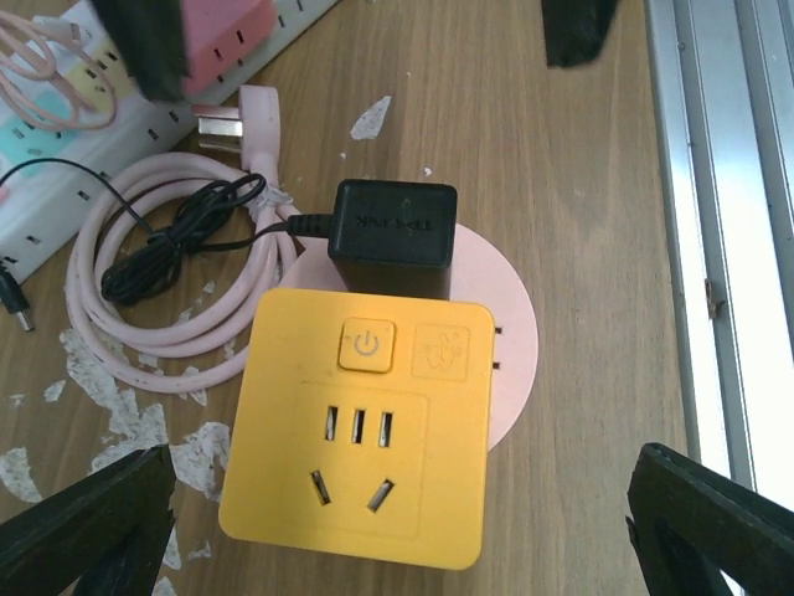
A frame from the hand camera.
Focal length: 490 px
[request] If a tool must reach the black adapter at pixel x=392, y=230 from the side facing the black plug at pixel x=20, y=307, is that right or left, from the camera's view?
[A] right
[B] left
[reply] B
[request] A cursor meant for the black plug at pixel x=20, y=307 was placed on the black adapter by mistake. Which direction, as seen in this photo, corrects it: left or right?
[A] right
[B] left
[reply] B
